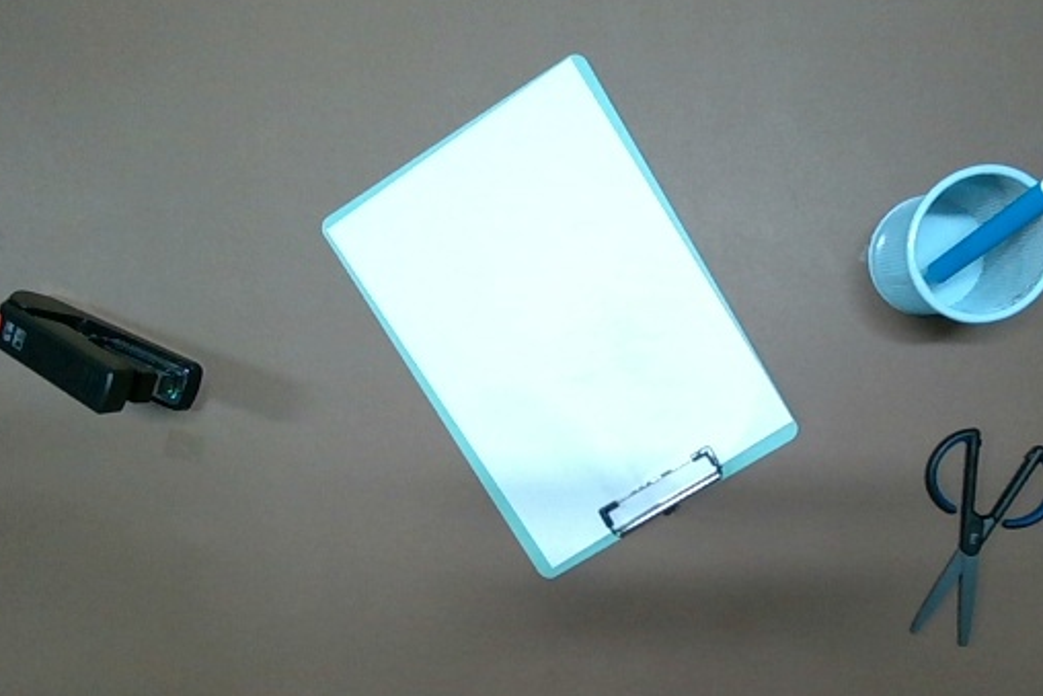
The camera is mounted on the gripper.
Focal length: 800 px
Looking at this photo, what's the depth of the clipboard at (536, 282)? 0.570 m
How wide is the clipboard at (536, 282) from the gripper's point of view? 0.221 m
